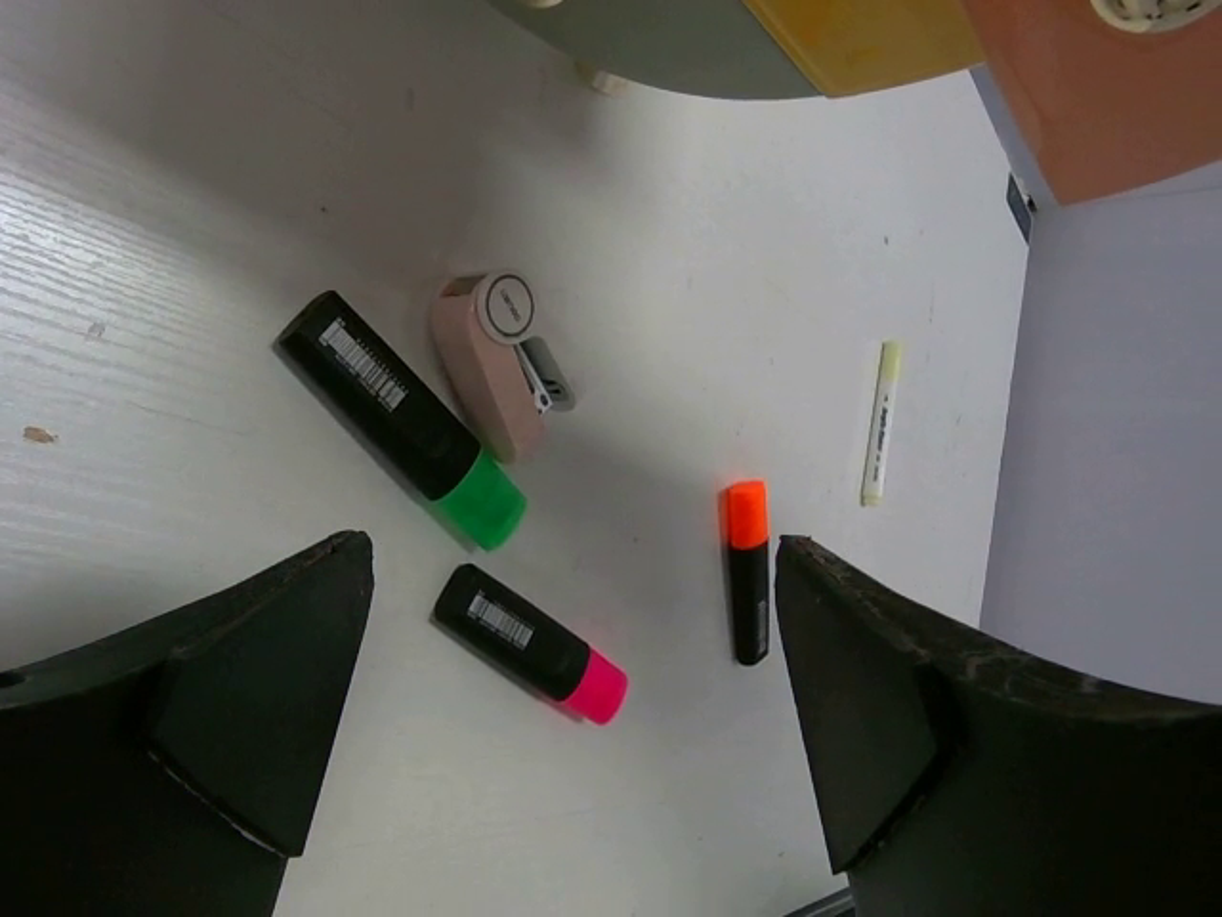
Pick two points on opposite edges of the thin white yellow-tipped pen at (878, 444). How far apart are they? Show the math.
Real size ≈ 12.6 cm
Edge pixels: (870, 506), (893, 341)
Size in pixels = √((893 - 870)² + (506 - 341)²) = 167 px
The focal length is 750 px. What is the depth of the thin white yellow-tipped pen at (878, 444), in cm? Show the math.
Distance = focal length · real size / size in pixels = 750 · 12.6 / 167 = 56.6 cm
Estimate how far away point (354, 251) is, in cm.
23.9
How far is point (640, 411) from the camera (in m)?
0.351
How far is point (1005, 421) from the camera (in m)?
0.833
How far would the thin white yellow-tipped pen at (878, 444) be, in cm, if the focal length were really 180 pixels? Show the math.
Distance = focal length · real size / size in pixels = 180 · 12.6 / 167 = 13.6 cm
